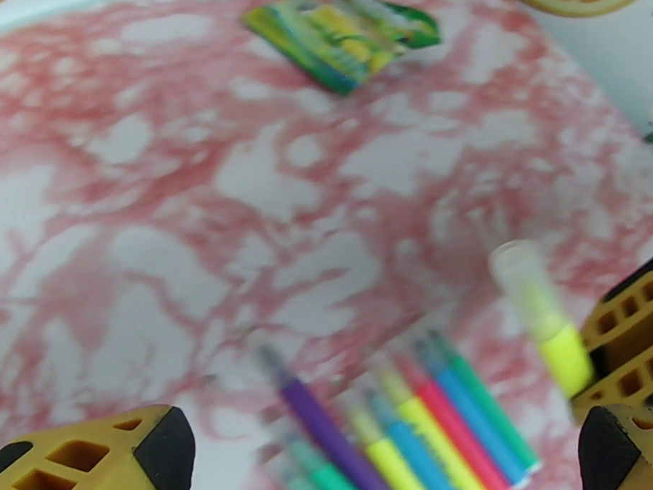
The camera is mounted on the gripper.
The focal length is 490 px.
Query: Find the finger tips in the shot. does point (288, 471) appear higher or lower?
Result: Point (288, 471) is lower in the shot.
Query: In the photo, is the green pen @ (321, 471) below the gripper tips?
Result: Yes.
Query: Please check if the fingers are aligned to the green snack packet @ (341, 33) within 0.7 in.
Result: No.
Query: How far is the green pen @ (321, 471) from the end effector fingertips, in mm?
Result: Estimated at 168 mm.
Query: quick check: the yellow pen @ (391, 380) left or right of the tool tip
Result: For the yellow pen @ (391, 380), it's right.
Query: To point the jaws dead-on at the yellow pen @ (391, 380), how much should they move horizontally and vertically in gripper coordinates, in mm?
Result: Move 16 mm right and 138 mm down.
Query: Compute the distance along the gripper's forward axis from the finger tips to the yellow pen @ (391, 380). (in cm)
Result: 13.5 cm.
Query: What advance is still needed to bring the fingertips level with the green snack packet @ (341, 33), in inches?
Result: Roughly 14.8 in ahead of the tips.
